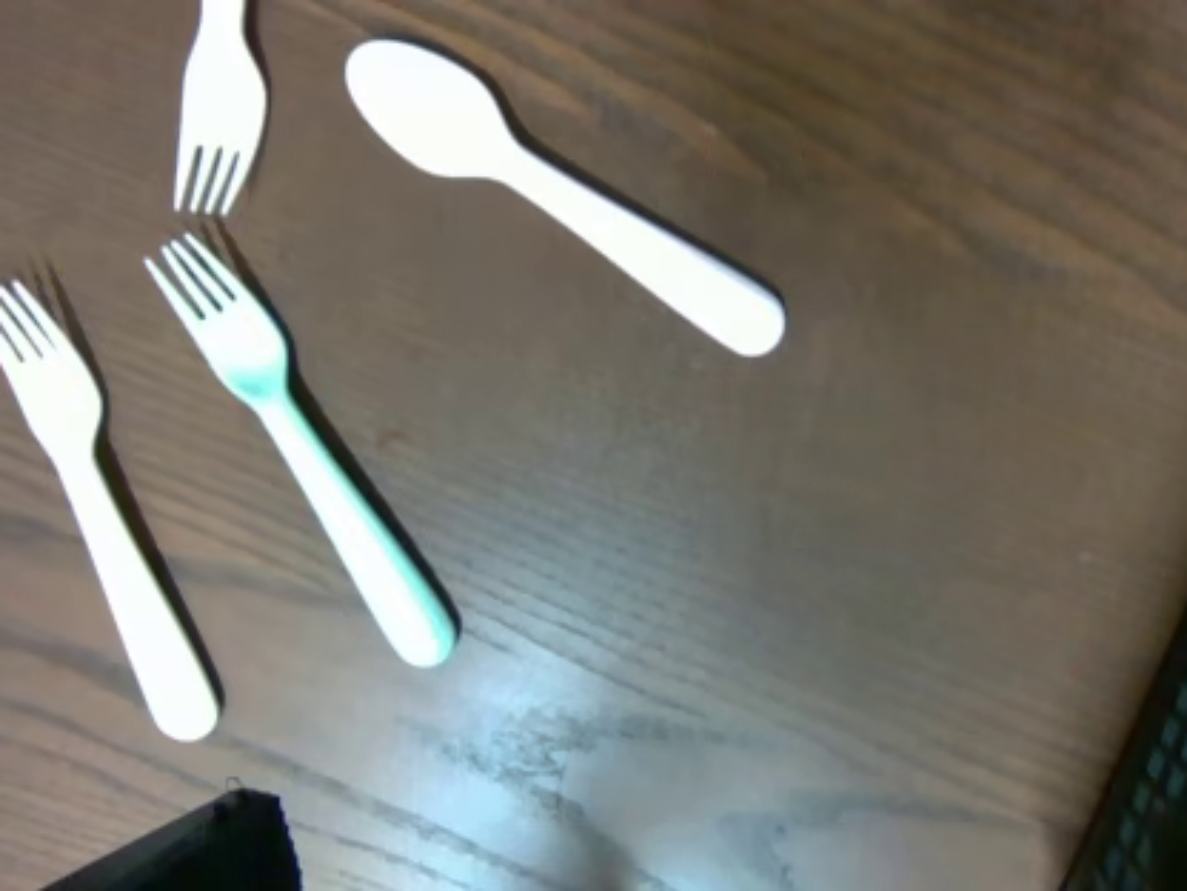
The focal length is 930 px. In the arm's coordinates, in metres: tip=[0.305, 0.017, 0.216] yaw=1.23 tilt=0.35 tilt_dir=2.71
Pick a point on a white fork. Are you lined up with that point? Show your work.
White fork: pixel (41, 361)
Spot straight below the gripper: (686, 541)
Gap right in the image ~ -0.217 m
Gap up in the image ~ 0.061 m
Image right, in the arm's axes = (cos(yaw), sin(yaw)) = (cos(1.23), sin(1.23)) = (0.334, 0.942)
Image up, in the arm's axes = (-sin(yaw), cos(yaw)) = (-0.942, 0.334)
Move = gap right * image right + gap up * image up = -0.217 * (0.334, 0.942) + 0.061 * (-0.942, 0.334) = (-0.130, -0.184) m
New position = tip + move = (0.305, 0.017) + (-0.130, -0.184) = (0.175, -0.167) m
Length of the move = sqrt((-0.130)**2 + (-0.184)**2) = 0.225 m
Lined up (within 0.02 m)? 0.225 >= 0.02, so no
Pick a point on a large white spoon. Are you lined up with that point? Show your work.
Large white spoon: pixel (429, 104)
Spot straight below the gripper: (686, 541)
Gap right in the image ~ -0.084 m
Gap up in the image ~ 0.143 m
Image right, in the arm's axes = (cos(yaw), sin(yaw)) = (cos(1.23), sin(1.23)) = (0.334, 0.942)
Image up, in the arm's axes = (-sin(yaw), cos(yaw)) = (-0.942, 0.334)
Move = gap right * image right + gap up * image up = -0.084 * (0.334, 0.942) + 0.143 * (-0.942, 0.334) = (-0.163, -0.031) m
New position = tip + move = (0.305, 0.017) + (-0.163, -0.031) = (0.142, -0.014) m
Length of the move = sqrt((-0.163)**2 + (-0.031)**2) = 0.166 m
Lined up (within 0.02 m)? 0.166 >= 0.02, so no
